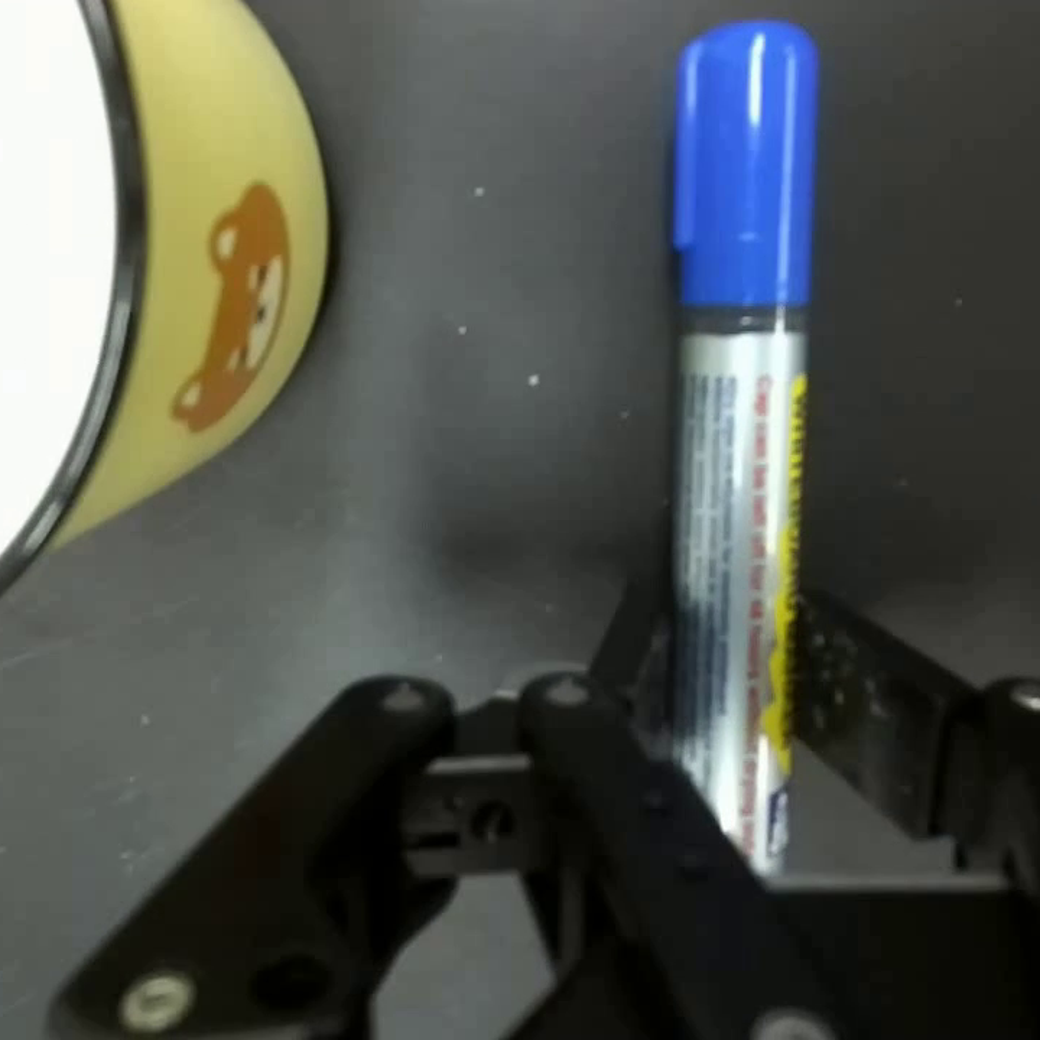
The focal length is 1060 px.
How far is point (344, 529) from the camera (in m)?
0.178
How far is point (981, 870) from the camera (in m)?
0.089
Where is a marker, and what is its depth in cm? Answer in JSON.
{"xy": [748, 62], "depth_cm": 14.1}
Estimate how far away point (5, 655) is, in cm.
18.8
